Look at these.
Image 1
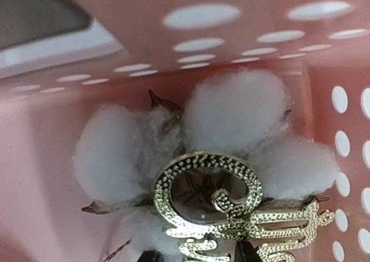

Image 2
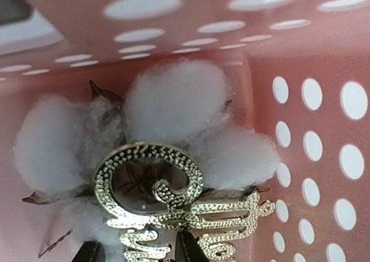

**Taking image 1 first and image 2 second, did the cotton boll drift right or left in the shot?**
left

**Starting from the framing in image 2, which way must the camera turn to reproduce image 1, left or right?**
left

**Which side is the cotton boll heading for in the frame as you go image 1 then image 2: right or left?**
left

